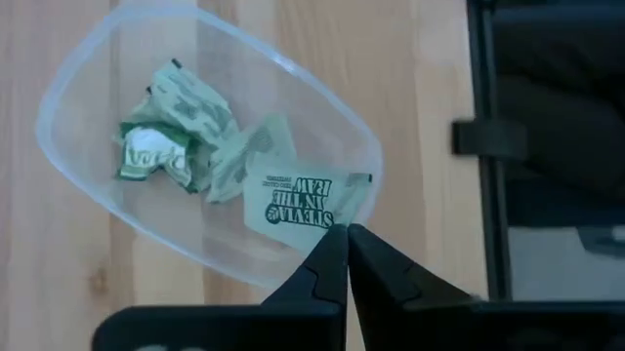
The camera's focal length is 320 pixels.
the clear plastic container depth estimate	6.9 inches
